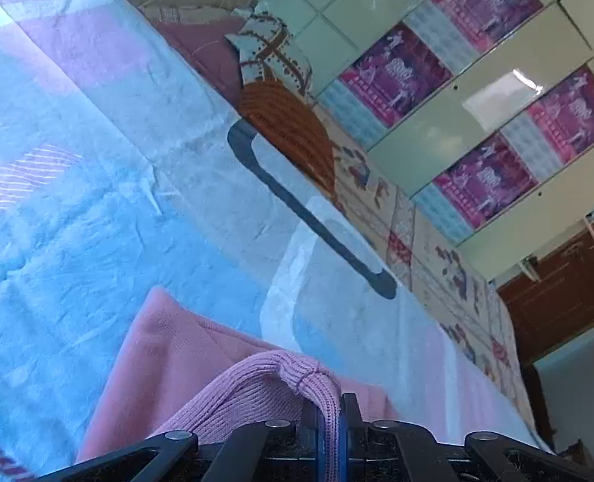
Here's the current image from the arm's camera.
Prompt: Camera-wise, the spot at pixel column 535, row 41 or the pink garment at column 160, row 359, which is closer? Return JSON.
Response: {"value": "pink garment at column 160, row 359"}

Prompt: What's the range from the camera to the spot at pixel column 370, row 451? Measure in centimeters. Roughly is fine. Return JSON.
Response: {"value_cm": 9}

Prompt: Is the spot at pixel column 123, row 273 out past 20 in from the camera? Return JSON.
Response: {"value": false}

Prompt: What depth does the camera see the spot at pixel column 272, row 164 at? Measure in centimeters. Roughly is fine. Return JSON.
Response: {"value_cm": 44}

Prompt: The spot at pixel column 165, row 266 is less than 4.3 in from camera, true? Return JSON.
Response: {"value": false}

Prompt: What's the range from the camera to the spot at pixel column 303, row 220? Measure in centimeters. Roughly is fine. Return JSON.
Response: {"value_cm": 42}

